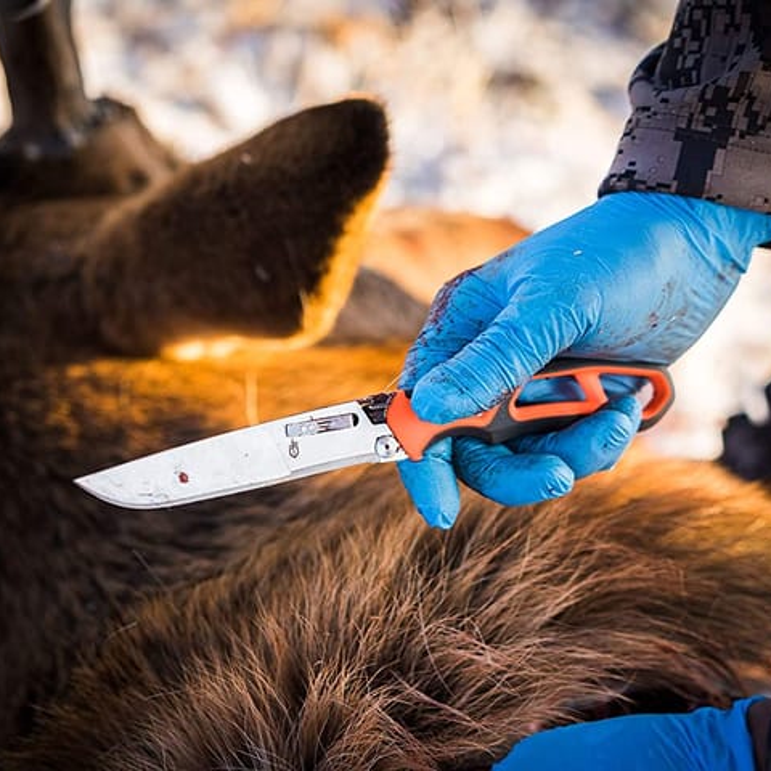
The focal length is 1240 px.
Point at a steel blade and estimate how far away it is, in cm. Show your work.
Position in the image: (249, 458)
Endpoints: (82, 487), (384, 429)
Size in the image = sqrt((384 - 82)**2 + (487 - 429)**2) = 308 px
True size ~ 10.3 cm
Depth = focal length * true size / size in the image = 1240 * 10.3 / 308 = 41.5 cm
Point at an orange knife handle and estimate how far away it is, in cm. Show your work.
Position in the image: (535, 413)
Endpoints: (394, 432), (670, 378)
Size in the image = sqrt((670 - 394)**2 + (432 - 378)**2) = 281 px
True size ~ 10.1 cm
Depth = focal length * true size / size in the image = 1240 * 10.1 / 281 = 44.6 cm
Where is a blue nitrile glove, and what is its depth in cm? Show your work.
Position in the image: (567, 312)
Endpoints: (403, 479), (725, 206)
Size in the image = sqrt((725 - 403)**2 + (479 - 206)**2) = 422 px
True size ~ 15.5 cm
Depth = focal length * true size / size in the image = 1240 * 15.5 / 422 = 45.5 cm
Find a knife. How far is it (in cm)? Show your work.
Position in the image: (360, 436)
Endpoints: (85, 489), (669, 378)
Size in the image = sqrt((669 - 85)**2 + (489 - 378)**2) = 594 px
True size ~ 20.0 cm
Depth = focal length * true size / size in the image = 1240 * 20.0 / 594 = 41.8 cm
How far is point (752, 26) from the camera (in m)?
0.47
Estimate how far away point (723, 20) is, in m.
0.47
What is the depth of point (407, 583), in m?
0.42
